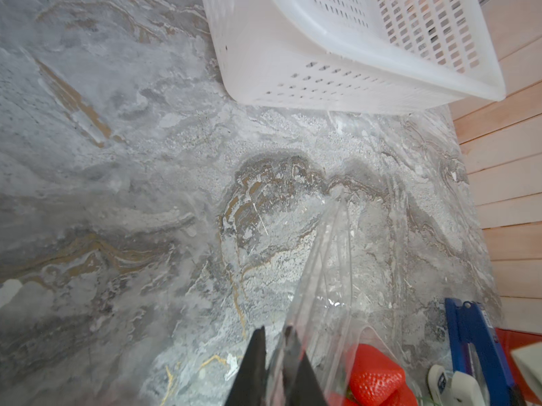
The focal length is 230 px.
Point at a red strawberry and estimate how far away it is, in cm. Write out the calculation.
Position in the image: (377, 374)
Edge pixels: (351, 391), (388, 358)
Size in the image = √((388 − 351)² + (391 − 358)²) = 50 px
Real size ≈ 3.9 cm
Depth = focal length × real size / size in the image = 230 × 3.9 / 50 = 17.9 cm
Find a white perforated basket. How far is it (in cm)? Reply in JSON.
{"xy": [388, 57], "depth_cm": 12.8}
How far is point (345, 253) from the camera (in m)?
0.218
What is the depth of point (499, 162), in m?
0.469
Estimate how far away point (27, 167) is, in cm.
11.3
